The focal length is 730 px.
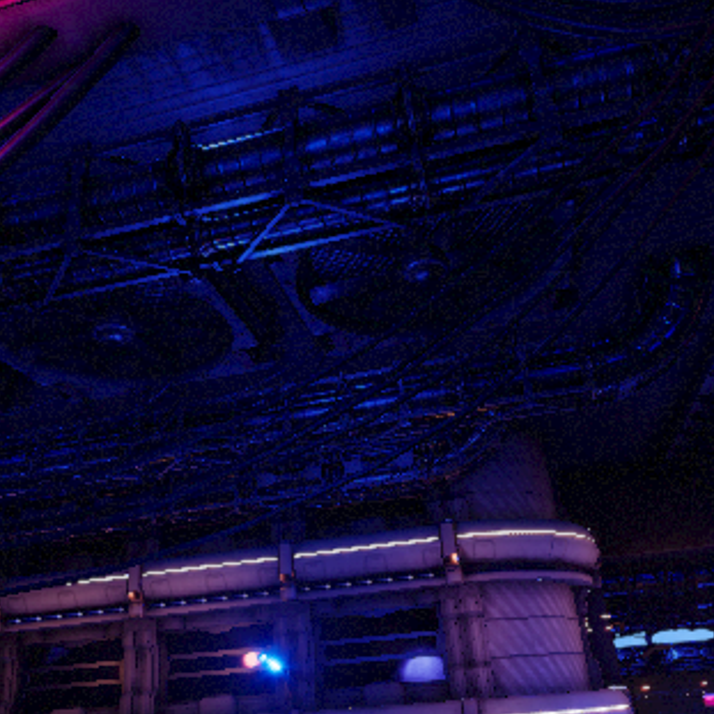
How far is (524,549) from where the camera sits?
2072cm

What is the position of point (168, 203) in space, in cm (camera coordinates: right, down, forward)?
(-212, -169, 817)

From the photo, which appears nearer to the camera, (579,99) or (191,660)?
(579,99)

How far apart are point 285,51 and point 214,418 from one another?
29.6 feet

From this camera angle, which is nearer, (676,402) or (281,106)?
(281,106)

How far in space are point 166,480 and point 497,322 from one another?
36.3 ft

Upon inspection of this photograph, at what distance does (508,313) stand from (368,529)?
10.2m

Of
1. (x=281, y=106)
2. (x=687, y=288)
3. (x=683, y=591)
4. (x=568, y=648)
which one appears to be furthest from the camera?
(x=683, y=591)

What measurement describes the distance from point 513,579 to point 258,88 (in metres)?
15.6

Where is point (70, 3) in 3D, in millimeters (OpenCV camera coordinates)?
(-1580, -1926, 4034)

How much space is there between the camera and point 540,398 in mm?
14912

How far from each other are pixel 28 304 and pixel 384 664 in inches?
633

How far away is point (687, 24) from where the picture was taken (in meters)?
4.63

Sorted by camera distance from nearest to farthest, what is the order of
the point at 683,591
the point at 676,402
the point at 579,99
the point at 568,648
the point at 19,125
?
the point at 19,125
the point at 579,99
the point at 568,648
the point at 676,402
the point at 683,591

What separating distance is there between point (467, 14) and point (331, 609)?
1704 cm

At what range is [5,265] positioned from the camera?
8.58m

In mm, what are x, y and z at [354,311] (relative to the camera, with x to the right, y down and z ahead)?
(-78, -879, 14712)

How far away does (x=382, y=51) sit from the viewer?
1001 centimetres

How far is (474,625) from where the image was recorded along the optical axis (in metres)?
20.4

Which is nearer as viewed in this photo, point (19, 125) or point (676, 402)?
point (19, 125)

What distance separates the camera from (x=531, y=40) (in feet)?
24.5

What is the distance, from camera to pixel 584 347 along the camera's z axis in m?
15.3

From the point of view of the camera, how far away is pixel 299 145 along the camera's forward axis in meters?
7.82
